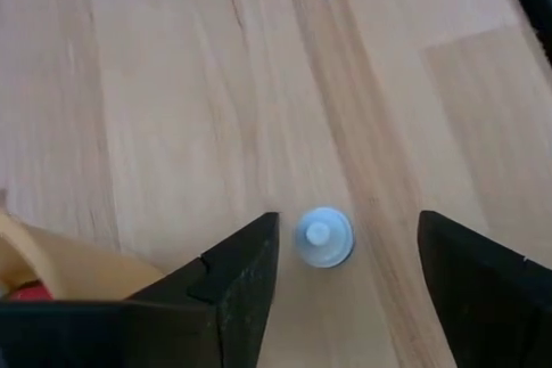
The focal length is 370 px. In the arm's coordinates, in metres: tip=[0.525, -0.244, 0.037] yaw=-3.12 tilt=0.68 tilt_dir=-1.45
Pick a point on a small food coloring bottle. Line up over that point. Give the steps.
Small food coloring bottle: at (324, 237)
Where the gripper would land: (349, 231)
Gap right in the picture ≈ -0.006 m
Gap up in the picture ≈ -0.004 m
Picture right, in the arm's axes = (cos(yaw), sin(yaw)) = (cos(-3.12), sin(-3.12)) = (-1.000, -0.022)
Picture up, in the arm's axes = (-sin(yaw), cos(yaw)) = (0.022, -1.000)
Move = gap right × picture right + gap up × picture up = -0.006 × (-1.000, -0.022) + (-0.004) × (0.022, -1.000) = (0.006, 0.004) m
Goal = tip + move = (0.525, -0.244) + (0.006, 0.004) = (0.531, -0.240) m
Distance to move = √(0.006² + 0.004²) = 0.007 m
Lined up before moving (within 0.02 m)? 0.007 < 0.02, so yes
